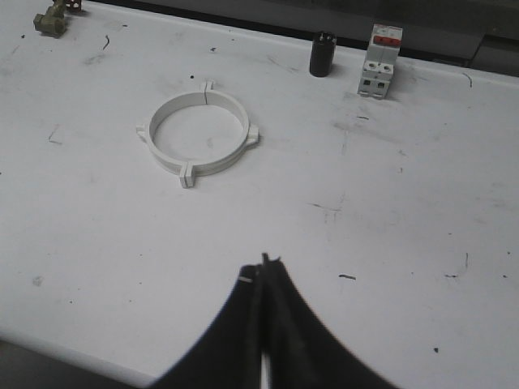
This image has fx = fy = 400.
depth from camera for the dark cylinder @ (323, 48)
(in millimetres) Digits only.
513
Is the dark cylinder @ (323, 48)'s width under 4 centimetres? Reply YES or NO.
YES
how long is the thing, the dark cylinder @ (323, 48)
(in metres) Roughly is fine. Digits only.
0.06
